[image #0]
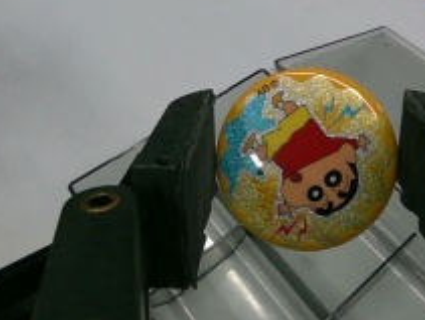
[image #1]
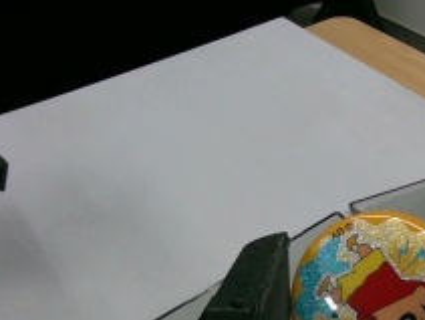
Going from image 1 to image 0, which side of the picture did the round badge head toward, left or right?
Left.
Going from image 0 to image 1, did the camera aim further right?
No.
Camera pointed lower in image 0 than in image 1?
Yes.
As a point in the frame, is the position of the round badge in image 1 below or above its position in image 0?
Below.
